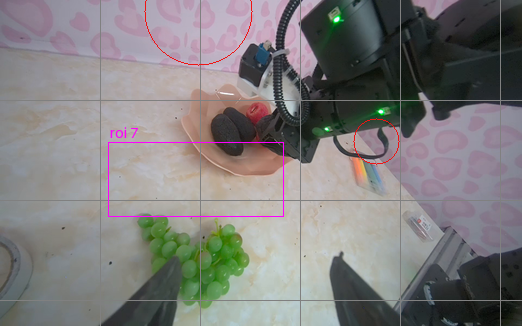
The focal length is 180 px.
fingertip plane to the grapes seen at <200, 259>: 8.6 centimetres
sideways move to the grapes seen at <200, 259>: left 6.3 centimetres
